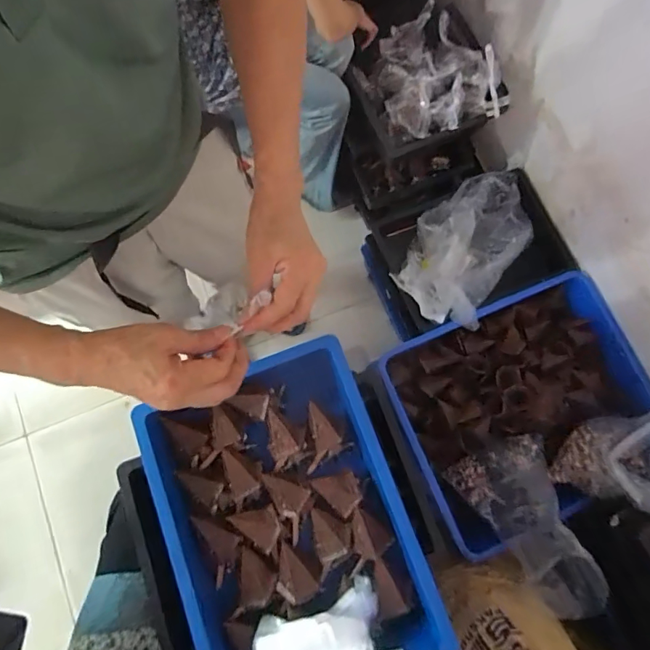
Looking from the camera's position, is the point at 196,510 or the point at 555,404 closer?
the point at 196,510

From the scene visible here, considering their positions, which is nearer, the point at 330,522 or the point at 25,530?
the point at 330,522

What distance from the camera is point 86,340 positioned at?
36.0 centimetres

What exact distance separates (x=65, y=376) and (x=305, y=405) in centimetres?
43.2

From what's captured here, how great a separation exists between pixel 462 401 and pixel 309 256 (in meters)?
0.781

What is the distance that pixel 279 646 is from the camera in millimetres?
613

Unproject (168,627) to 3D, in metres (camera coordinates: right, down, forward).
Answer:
(-0.228, 0.434, 0.664)

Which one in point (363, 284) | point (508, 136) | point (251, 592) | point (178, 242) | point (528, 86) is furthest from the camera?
point (363, 284)

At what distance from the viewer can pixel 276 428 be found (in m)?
0.676

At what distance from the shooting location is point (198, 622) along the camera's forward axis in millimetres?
578

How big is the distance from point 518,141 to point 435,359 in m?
0.595

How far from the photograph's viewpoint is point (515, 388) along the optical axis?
1058 mm

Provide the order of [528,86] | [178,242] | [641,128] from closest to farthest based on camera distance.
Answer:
1. [178,242]
2. [641,128]
3. [528,86]

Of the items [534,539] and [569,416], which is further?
[569,416]

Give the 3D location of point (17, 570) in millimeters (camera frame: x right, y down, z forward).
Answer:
(-775, 611, 1136)

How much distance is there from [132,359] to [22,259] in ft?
0.615

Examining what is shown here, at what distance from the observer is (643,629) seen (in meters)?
0.944

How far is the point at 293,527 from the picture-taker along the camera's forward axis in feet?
2.219

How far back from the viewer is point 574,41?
88.3 centimetres

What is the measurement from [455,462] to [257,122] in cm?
88.6

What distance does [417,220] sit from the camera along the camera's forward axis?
45.07 inches

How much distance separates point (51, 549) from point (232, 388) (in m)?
1.101

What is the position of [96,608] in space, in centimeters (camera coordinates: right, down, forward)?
(-36.1, 44.1, 71.5)
